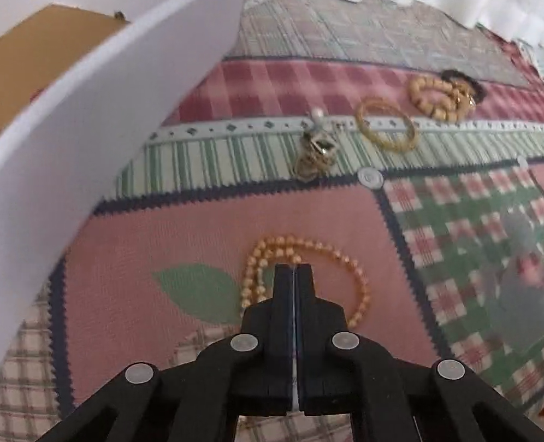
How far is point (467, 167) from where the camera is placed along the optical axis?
31.2 cm

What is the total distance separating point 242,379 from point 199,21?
255mm

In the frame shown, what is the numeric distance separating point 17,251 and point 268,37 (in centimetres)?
34.4

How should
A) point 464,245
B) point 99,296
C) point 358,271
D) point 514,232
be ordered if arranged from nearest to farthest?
point 99,296 → point 358,271 → point 464,245 → point 514,232

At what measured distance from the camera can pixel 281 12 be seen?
397 millimetres

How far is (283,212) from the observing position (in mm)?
244

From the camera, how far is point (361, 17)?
1.446ft

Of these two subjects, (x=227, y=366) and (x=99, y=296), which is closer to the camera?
(x=227, y=366)

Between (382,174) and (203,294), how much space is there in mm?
180

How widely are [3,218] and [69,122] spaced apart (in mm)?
62

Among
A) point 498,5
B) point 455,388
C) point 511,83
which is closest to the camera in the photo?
point 455,388

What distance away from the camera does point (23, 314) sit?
0.546 ft

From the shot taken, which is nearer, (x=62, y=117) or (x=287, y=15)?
(x=62, y=117)

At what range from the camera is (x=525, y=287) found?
24.8 cm

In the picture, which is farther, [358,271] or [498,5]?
[498,5]

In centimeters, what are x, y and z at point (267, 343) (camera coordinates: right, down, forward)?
(-0.1, 3.2, 8.4)

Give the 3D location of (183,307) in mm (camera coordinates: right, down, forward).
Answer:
(-55, 54, 198)

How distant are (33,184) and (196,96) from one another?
18.2cm

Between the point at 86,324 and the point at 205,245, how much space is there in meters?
0.095

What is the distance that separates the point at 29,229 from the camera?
0.151 m

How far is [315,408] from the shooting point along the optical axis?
0.069 meters

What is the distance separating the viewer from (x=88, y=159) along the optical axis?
184mm

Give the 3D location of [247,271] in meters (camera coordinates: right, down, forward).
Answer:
(-0.016, 0.033, 0.218)
